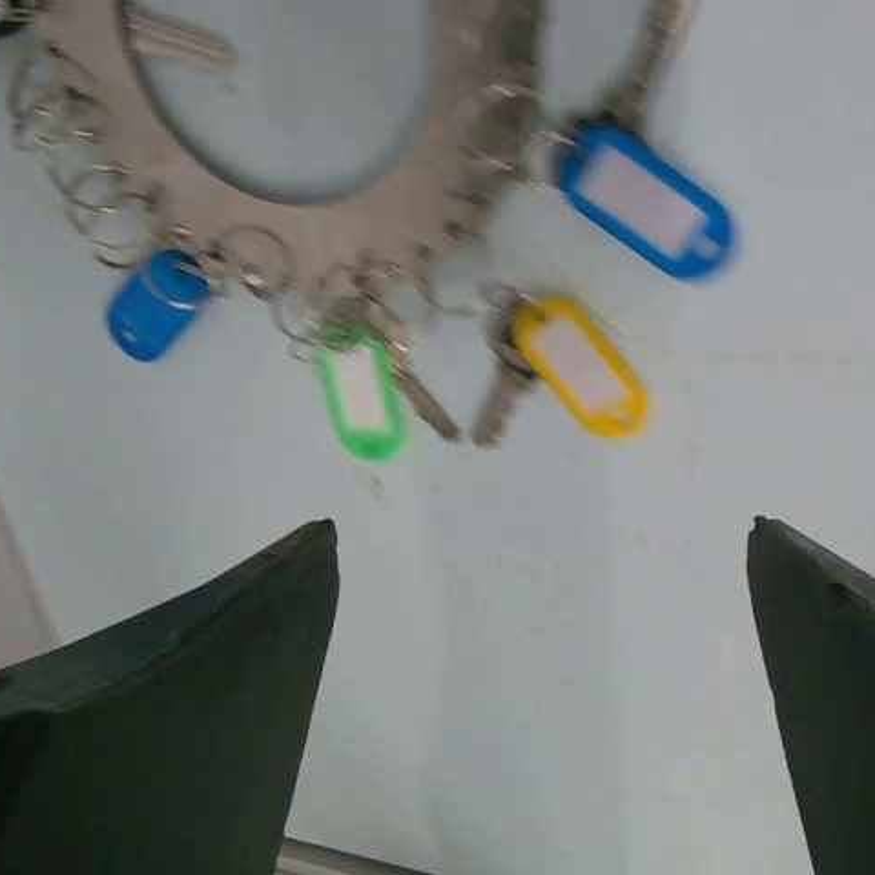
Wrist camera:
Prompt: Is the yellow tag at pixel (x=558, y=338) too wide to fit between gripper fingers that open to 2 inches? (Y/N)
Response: N

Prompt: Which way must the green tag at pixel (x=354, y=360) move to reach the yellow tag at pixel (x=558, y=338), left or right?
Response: right

